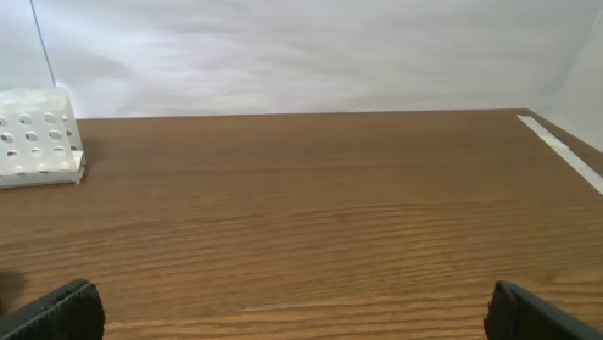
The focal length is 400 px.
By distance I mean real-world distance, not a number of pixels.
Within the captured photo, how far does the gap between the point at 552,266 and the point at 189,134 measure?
0.455 m

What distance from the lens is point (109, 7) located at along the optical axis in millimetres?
517

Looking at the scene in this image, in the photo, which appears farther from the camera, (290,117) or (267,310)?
(290,117)

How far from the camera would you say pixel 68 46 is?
531mm

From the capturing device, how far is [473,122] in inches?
25.88

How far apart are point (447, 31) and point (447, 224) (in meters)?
0.349

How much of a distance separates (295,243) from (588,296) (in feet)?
0.845

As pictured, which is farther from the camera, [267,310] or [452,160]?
[452,160]

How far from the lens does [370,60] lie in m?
0.624

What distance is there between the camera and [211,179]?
0.460 m

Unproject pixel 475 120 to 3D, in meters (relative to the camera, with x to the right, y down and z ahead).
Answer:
(0.290, -0.083, 0.668)

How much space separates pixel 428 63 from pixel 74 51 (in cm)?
52.2

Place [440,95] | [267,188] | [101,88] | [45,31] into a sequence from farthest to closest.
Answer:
1. [440,95]
2. [101,88]
3. [45,31]
4. [267,188]

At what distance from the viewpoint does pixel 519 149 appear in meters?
0.583

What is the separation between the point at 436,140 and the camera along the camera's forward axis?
589mm

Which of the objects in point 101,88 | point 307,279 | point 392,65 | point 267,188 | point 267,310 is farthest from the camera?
point 392,65

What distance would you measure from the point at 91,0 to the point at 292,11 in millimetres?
262

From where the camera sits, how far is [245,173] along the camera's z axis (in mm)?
476

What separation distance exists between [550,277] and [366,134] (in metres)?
0.306

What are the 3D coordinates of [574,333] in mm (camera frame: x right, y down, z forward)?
(48, 29, 70)

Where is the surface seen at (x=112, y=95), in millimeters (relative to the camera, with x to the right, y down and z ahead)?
(-275, -108, 576)

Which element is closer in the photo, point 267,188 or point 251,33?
point 267,188

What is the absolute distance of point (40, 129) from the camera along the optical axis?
39.4cm
